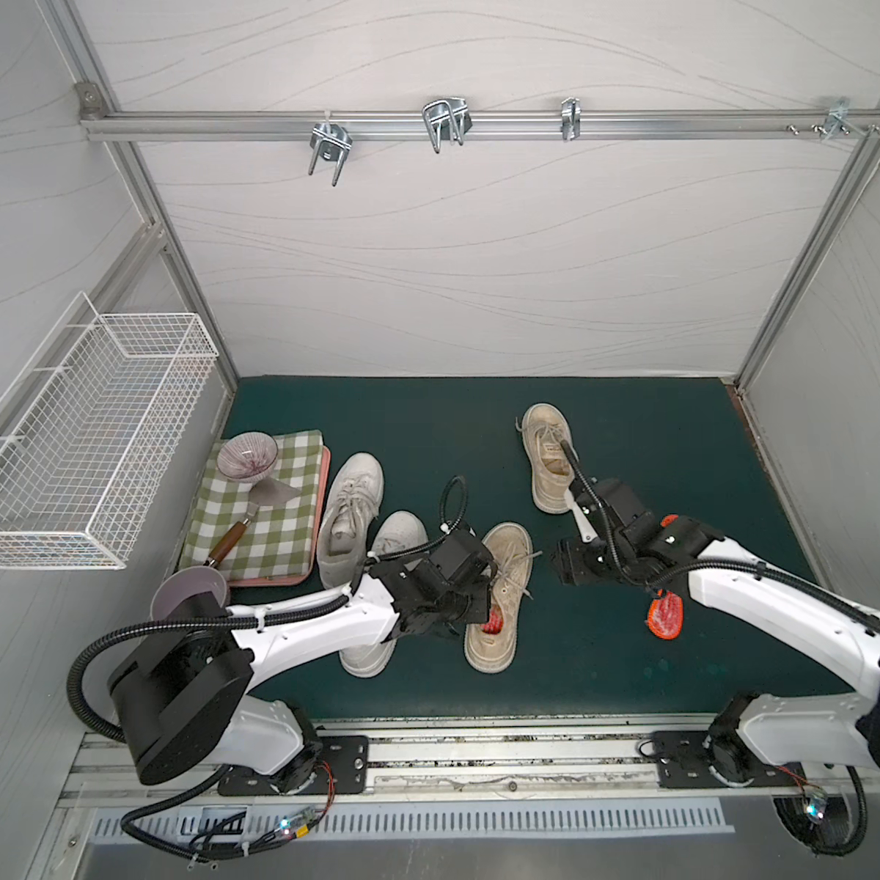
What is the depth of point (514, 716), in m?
0.819
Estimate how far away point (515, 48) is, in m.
0.762
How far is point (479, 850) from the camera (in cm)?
69.6
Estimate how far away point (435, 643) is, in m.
0.862
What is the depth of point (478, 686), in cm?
82.4
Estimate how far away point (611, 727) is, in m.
0.808
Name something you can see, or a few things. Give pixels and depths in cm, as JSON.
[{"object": "white wire basket", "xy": [63, 470], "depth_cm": 69.1}, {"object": "metal bracket hook", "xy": [838, 122], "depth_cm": 77.5}, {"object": "metal crossbar rail", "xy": [93, 125], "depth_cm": 78.4}, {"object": "green checkered cloth", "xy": [280, 540], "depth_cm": 97.5}, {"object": "white slotted cable duct", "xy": [289, 823], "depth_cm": 69.8}, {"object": "purple saucepan wooden handle", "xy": [173, 594], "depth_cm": 86.8}]
